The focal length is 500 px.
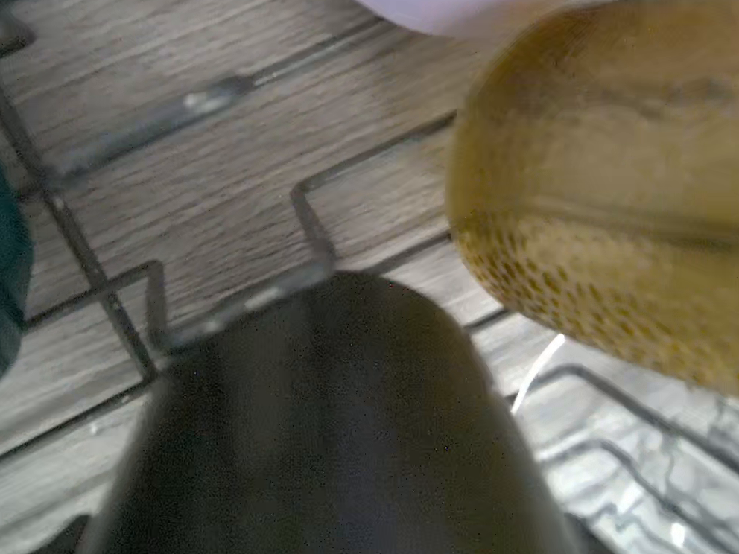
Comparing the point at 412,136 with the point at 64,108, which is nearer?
the point at 64,108

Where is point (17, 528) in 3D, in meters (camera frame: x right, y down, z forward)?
(-0.099, 0.066, 0.131)

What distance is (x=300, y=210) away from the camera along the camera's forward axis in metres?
0.136

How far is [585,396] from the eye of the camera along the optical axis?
178 millimetres

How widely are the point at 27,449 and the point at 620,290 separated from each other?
147 millimetres

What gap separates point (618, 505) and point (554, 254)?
137 mm

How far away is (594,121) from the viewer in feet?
0.289

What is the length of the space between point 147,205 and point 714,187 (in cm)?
11.6

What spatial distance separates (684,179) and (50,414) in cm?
14.9

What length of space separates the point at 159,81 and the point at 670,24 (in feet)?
0.344

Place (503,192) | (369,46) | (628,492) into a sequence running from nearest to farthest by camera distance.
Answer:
(503,192) < (369,46) < (628,492)

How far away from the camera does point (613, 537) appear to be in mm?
198

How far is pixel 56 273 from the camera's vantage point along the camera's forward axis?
12.1 cm

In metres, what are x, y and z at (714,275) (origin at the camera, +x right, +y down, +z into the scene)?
(0.047, 0.000, 0.074)

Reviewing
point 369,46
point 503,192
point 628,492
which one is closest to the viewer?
point 503,192

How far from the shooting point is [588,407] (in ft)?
0.589

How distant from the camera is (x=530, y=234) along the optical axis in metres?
0.102

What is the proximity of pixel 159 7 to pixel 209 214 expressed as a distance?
0.158 ft

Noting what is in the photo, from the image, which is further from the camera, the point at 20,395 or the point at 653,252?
the point at 20,395

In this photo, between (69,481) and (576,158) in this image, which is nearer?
(576,158)

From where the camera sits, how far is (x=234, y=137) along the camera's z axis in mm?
126

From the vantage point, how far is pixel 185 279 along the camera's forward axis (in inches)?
5.16

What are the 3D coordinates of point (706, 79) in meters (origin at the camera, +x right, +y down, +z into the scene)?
(0.046, -0.026, 0.074)
